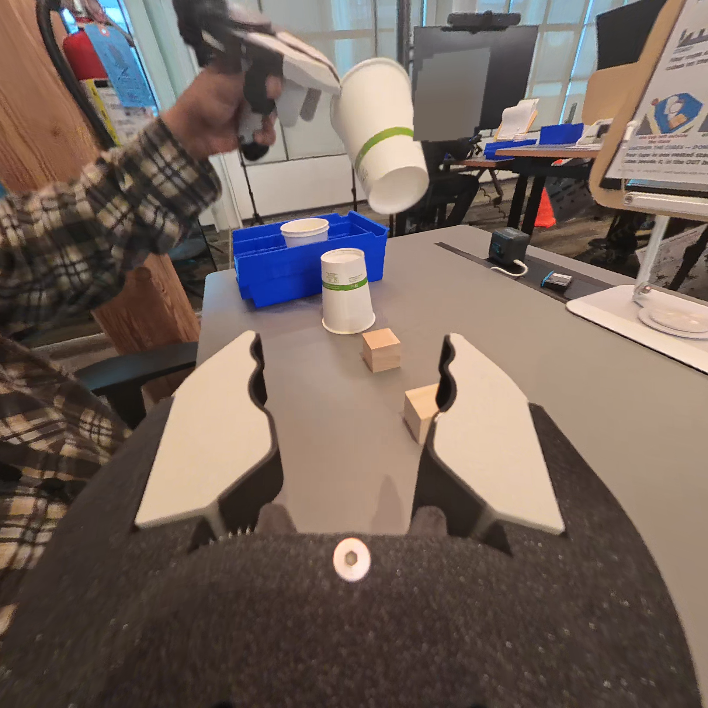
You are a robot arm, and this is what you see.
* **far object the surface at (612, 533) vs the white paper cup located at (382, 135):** white paper cup located at (382, 135)
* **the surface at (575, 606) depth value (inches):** 2
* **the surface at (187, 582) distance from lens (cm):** 5
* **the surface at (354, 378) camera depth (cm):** 38
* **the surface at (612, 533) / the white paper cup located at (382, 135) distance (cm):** 32
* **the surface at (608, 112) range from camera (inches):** 62
